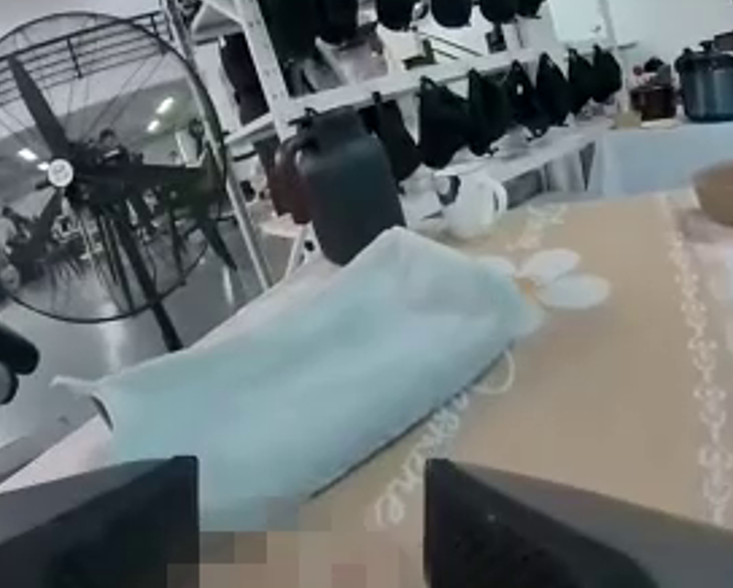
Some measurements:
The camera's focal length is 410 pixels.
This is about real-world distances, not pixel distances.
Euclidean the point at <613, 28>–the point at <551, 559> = 255 cm
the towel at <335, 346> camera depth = 32 cm
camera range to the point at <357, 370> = 29 cm
